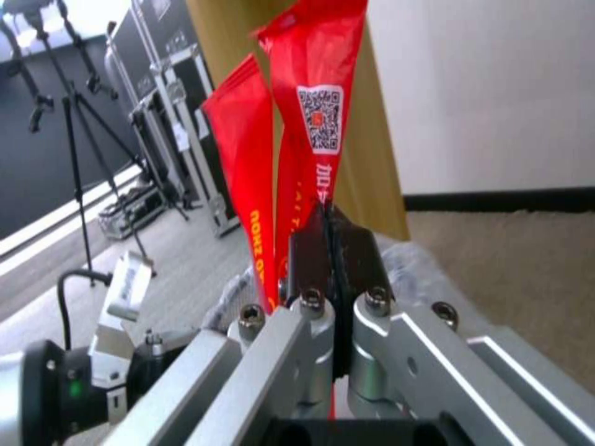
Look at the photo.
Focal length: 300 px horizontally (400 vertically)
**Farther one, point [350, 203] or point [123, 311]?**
Point [350, 203].

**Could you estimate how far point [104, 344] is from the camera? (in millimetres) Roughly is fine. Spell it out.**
Two hundred seventeen millimetres.

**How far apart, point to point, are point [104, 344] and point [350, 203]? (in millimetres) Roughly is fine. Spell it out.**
Four hundred nineteen millimetres.

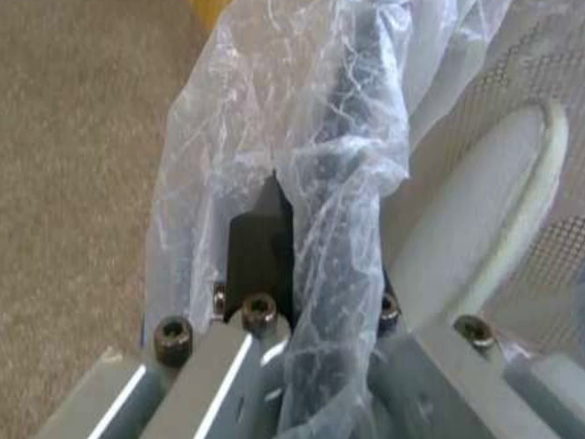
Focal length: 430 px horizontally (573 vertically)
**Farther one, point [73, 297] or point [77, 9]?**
Point [77, 9].

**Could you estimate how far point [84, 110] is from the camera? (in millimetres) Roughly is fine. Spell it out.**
Four hundred eighty millimetres.

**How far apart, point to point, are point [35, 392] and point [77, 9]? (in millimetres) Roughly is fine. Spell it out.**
Four hundred eleven millimetres.

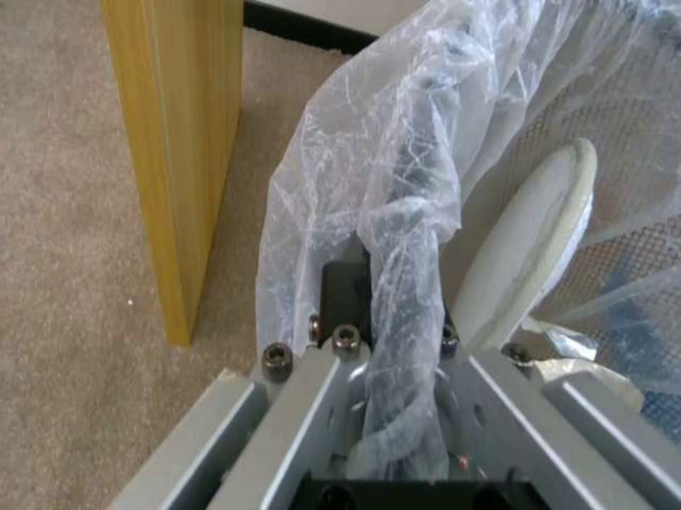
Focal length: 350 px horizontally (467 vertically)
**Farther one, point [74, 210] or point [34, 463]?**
Point [74, 210].

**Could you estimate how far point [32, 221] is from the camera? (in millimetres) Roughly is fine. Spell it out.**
Four hundred ninety millimetres.

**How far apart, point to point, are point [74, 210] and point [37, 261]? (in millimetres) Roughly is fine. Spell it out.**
Seventy-six millimetres.

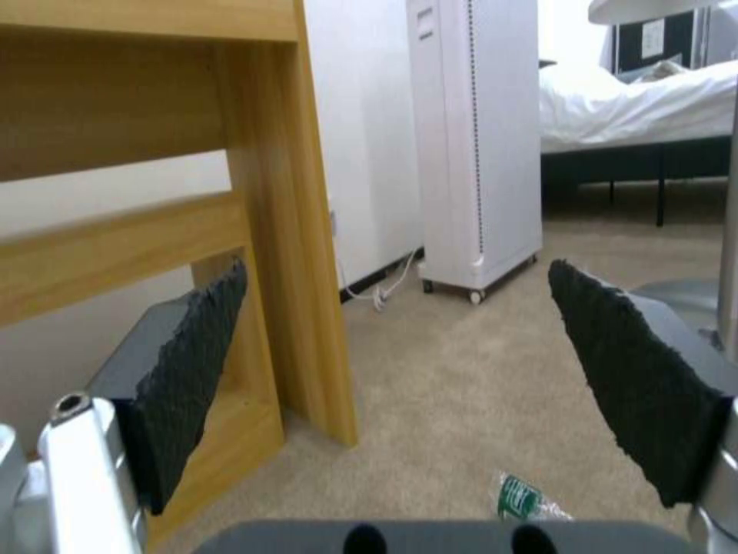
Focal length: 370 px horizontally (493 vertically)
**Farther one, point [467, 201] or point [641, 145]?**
Point [641, 145].

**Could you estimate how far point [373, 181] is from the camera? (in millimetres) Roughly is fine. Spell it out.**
One thousand seven hundred fifty-five millimetres.

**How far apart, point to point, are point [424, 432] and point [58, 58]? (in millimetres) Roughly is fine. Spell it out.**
Nine hundred twenty-eight millimetres.

